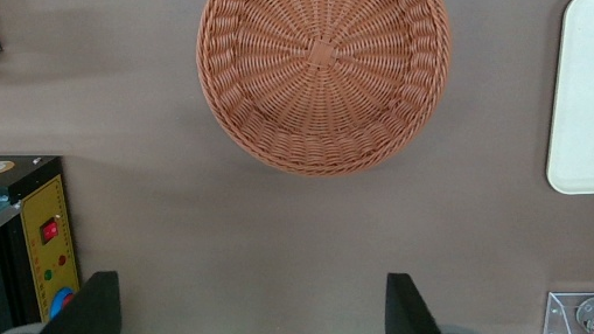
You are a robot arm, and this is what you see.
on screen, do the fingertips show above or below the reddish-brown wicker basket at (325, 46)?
Below.
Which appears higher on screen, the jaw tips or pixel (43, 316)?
The jaw tips.
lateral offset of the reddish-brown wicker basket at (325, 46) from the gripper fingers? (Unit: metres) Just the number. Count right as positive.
+0.058
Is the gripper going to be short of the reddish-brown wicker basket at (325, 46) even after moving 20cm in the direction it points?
Yes.
